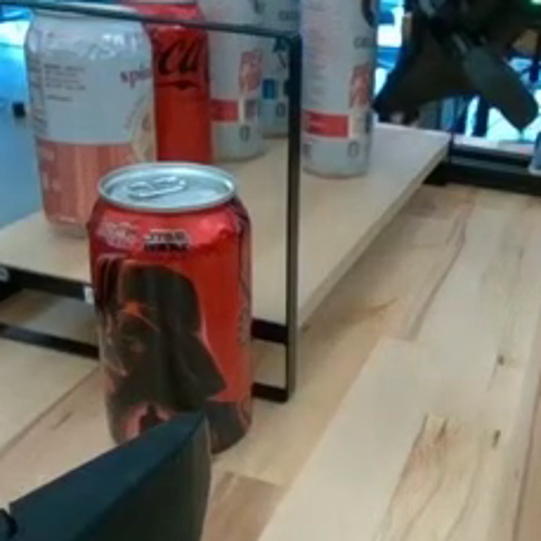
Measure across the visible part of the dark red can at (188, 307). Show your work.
Physical span ≈ 6.1 cm
Opposite edges: (95, 307), (251, 307)
Span in pixels = 251 − 95 = 156 px
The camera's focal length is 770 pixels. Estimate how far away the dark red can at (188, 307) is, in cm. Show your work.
Distance = focal length × physical span ÷ span in pixels = 770 × 6.1 ÷ 156 = 30.1 cm
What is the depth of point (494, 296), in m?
0.52
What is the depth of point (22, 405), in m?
0.37
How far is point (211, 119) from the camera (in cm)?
53.5
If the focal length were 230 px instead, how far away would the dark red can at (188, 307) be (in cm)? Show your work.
Distance = focal length × physical span ÷ span in pixels = 230 × 6.1 ÷ 156 = 9.0 cm
